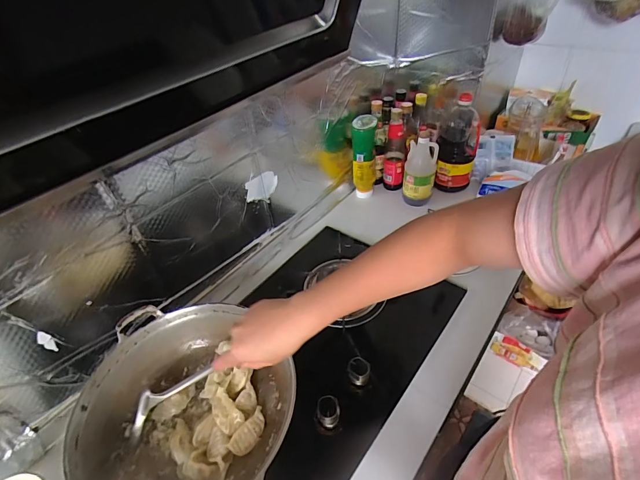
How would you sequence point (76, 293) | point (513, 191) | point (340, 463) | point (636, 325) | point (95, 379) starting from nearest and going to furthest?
point (636, 325)
point (513, 191)
point (95, 379)
point (76, 293)
point (340, 463)

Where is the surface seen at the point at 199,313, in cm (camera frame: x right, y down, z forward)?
(-21.5, 13.2, 63.7)

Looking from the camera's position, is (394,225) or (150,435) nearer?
(150,435)

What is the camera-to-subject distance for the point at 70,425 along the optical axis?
500 millimetres

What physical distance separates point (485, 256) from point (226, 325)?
458 millimetres

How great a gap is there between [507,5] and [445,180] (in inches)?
16.94

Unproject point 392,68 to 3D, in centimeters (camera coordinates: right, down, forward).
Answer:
(21.7, -51.3, 106.4)

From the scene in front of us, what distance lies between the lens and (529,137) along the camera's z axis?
102.2cm

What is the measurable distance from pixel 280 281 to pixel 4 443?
634 millimetres

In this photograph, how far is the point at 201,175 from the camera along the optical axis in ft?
2.25

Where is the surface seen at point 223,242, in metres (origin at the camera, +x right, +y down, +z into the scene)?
(-0.223, 0.006, 0.823)

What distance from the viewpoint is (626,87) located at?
982 millimetres

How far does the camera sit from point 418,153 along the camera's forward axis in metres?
0.94

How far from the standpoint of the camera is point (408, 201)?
103.4cm

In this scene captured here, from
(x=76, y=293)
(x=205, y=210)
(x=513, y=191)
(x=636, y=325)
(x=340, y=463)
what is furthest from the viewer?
(x=205, y=210)

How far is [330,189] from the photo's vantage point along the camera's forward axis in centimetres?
106.9

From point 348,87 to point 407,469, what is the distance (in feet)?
2.80

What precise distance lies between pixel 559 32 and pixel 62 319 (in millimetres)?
1378

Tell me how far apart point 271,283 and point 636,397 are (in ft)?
2.96

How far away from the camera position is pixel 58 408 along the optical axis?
2.056 feet

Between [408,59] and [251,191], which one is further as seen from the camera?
[408,59]

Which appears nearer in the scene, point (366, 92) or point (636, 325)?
point (636, 325)

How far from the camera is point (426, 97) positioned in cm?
102.3
